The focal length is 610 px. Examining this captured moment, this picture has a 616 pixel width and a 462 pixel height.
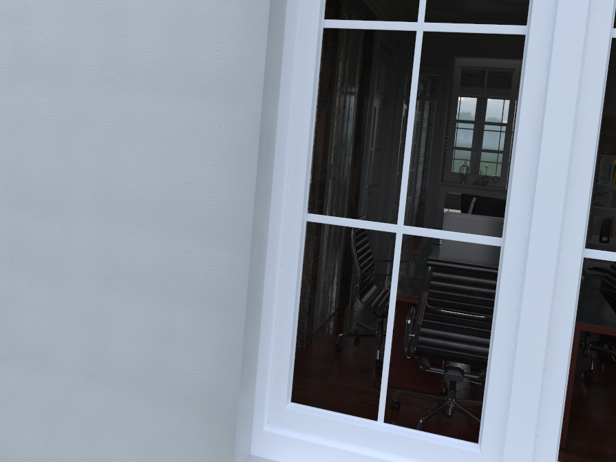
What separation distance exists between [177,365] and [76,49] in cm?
111

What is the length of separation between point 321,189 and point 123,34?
2.74 m

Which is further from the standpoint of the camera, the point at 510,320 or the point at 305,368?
the point at 305,368

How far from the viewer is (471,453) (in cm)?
168

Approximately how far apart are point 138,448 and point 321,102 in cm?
294

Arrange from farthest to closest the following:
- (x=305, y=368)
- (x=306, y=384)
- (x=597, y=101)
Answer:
(x=305, y=368) → (x=306, y=384) → (x=597, y=101)

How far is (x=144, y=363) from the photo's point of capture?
2.09 metres

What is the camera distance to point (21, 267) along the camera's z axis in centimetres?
220

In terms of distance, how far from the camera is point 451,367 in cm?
363

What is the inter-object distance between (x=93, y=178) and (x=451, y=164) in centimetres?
588

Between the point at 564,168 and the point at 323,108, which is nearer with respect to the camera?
the point at 564,168

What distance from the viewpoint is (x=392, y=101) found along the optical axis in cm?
700

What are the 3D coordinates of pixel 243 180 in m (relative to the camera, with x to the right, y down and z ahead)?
(-0.20, -0.16, 1.90)

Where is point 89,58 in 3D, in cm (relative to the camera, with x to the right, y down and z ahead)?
(-73, -58, 201)

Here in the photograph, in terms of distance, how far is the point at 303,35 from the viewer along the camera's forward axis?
5.45 ft

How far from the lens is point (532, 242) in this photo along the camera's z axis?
1.54 meters

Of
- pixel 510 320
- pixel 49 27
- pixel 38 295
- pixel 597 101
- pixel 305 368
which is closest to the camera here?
pixel 597 101

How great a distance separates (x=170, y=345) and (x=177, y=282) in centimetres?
22

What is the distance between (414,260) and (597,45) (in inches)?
132

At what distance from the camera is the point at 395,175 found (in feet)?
23.8

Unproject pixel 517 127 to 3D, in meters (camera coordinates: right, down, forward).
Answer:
(0.53, -0.26, 1.53)

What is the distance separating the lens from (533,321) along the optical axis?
157cm

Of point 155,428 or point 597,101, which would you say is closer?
point 597,101
